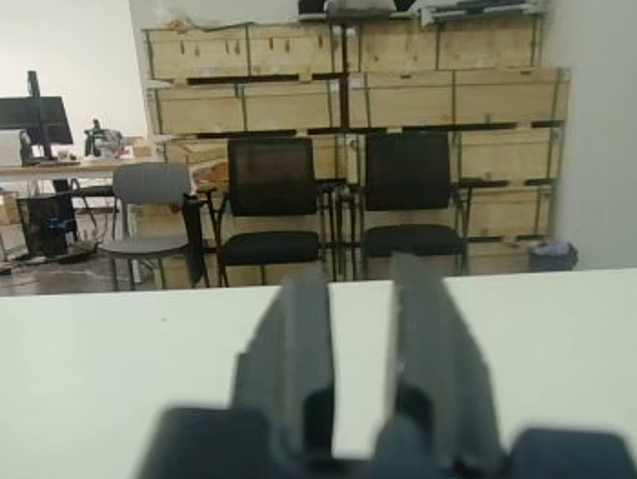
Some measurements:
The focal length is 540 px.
Q: How far from the camera would you say the spot at <324, 24> is, in cm? A rough figure will do. Don't use digits.
A: two hundred eighty centimetres
Q: Checking: how far is the spot at <266, 155> from the spot at <486, 179>, in cm? A rough figure will do. Don't use digits.
A: one hundred twelve centimetres
Q: What is the depth value of the spot at <486, 179>, in cm? A rough figure will do. Don't use digits.
A: two hundred seventy-five centimetres
Q: Depth of the spot at <426, 24> from the viewer, in cm? A rough figure will do. Don't use digits.
A: two hundred eighty-two centimetres
Q: Camera-to-spot at <468, 150> range, in cm? A rough figure will do. Don't use digits.
A: two hundred seventy-four centimetres
Q: Depth of the spot at <266, 155> from the viewer, in cm? A rough figure will do. Don't use digits.
A: two hundred forty-eight centimetres
